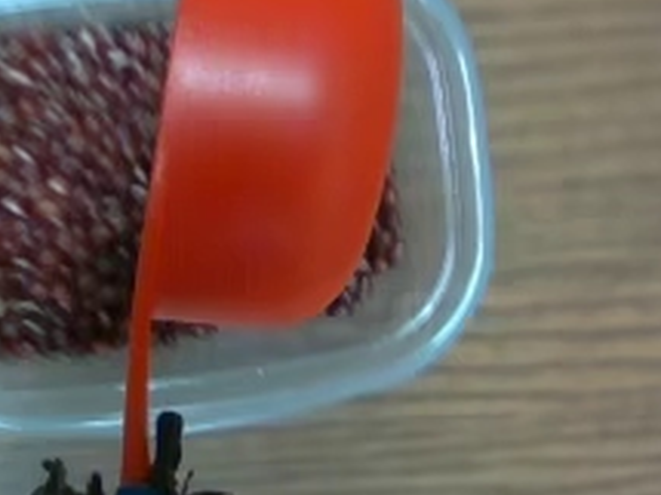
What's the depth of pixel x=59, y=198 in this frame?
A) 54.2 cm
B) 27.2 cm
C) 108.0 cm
B
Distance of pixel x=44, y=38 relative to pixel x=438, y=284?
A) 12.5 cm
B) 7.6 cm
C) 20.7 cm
A
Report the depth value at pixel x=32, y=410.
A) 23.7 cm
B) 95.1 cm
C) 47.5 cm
A
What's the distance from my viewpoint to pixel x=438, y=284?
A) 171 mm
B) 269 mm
B
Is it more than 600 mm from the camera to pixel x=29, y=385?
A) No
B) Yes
A
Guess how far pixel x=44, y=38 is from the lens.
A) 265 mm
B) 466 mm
A
